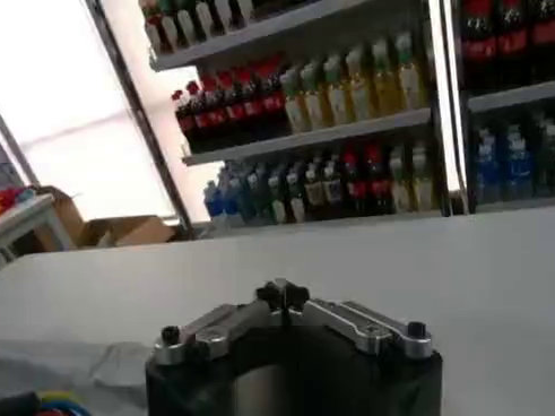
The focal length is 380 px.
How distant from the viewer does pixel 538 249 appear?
35.1 centimetres

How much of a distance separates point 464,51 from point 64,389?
106.1 centimetres

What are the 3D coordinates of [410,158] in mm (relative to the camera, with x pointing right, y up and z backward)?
(430, 158, -1216)

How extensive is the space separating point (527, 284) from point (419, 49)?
0.887 meters

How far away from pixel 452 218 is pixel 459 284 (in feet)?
0.385

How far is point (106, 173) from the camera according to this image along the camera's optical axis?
98.96 inches

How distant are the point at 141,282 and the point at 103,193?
2.350 m

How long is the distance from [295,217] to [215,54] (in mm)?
749

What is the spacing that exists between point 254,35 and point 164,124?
1156 mm

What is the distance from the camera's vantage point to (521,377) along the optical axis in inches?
9.84

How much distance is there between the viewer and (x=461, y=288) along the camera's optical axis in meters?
0.335

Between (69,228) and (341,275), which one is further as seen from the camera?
(69,228)

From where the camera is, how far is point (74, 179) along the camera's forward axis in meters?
2.659

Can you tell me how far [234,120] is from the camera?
51.38 inches

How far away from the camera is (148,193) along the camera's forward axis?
96.90 inches

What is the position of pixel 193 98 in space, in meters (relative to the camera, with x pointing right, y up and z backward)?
(-0.299, 0.388, -1.335)

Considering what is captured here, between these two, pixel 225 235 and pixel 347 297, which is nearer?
pixel 347 297

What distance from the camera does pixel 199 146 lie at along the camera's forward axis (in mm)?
1414

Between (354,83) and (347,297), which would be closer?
(347,297)

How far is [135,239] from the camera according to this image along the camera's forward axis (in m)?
2.162

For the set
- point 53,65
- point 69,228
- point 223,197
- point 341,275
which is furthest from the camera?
point 69,228

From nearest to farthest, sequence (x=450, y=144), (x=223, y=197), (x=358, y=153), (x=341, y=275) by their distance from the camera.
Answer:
(x=341, y=275), (x=450, y=144), (x=358, y=153), (x=223, y=197)

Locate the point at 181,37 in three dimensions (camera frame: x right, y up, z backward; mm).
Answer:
(-330, 582, -1283)
